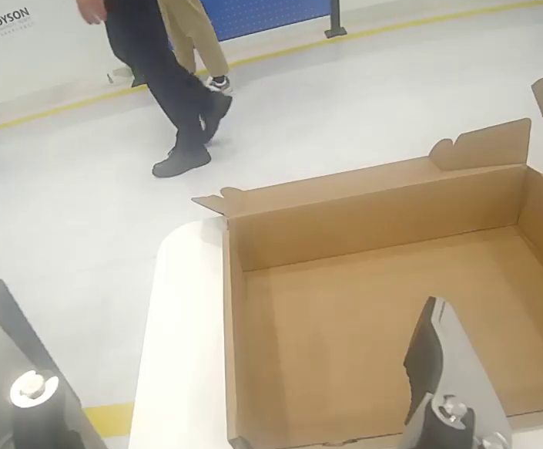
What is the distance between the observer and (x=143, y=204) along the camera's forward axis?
72.35 inches

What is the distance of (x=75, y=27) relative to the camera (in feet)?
8.879

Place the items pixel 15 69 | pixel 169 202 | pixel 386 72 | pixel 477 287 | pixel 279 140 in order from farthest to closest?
pixel 15 69, pixel 386 72, pixel 279 140, pixel 169 202, pixel 477 287

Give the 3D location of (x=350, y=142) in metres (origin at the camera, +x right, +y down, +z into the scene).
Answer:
(0.385, -0.394, 1.908)

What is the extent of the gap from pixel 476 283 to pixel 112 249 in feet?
5.158

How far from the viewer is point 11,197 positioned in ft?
6.953

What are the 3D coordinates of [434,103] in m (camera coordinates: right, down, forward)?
(0.840, -0.615, 2.053)

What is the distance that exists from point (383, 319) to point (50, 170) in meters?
2.460

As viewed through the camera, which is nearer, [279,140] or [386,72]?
[279,140]

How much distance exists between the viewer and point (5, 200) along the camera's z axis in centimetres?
211.0

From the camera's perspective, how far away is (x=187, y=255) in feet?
1.496

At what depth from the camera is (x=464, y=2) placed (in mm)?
2989

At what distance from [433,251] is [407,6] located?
3183 mm

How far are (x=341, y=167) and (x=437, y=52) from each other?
1.271 m

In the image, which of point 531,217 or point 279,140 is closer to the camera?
point 531,217

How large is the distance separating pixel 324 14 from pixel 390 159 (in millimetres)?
1673

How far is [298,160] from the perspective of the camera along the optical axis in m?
1.874

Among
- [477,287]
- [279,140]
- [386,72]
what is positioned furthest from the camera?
[386,72]

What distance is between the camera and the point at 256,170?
1.868m

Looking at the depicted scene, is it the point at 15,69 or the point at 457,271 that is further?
the point at 15,69

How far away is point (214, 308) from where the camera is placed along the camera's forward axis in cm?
39.4

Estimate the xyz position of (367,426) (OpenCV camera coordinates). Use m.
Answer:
(0.078, 0.160, 0.278)

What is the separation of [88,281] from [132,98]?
177.2cm
